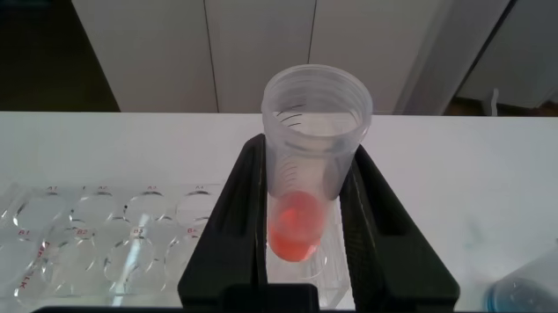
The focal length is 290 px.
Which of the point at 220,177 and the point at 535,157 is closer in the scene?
the point at 220,177

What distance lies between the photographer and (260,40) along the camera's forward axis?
1.098 metres

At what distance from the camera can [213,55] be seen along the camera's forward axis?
1.146 meters

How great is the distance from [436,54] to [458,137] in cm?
86.0

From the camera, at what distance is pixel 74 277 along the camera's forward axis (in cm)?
16.9

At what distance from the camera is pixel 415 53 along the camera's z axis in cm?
86.8

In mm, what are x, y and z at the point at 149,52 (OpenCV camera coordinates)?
(-452, -363, 976)

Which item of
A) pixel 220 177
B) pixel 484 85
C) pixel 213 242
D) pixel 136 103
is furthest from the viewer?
pixel 484 85

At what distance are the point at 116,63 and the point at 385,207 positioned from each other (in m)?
1.064

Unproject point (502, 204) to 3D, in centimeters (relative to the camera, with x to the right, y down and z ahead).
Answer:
(23.4, 5.0, 30.1)

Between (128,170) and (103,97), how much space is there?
1.613 m

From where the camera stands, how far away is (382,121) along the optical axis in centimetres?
38.0

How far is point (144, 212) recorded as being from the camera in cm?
19.9

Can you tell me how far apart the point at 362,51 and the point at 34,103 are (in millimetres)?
1764

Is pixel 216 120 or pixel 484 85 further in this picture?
pixel 484 85

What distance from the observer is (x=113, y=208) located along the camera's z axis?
19.9cm

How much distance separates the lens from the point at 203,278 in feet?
0.214

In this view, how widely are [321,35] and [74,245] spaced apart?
1.042 m

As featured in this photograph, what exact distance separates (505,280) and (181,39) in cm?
110.4

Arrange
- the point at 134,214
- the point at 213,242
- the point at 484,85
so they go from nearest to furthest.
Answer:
the point at 213,242 → the point at 134,214 → the point at 484,85

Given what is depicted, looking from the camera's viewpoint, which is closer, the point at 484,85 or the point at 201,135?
the point at 201,135

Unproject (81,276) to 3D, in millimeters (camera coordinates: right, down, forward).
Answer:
(-121, 73, 169)

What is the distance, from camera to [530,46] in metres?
1.319
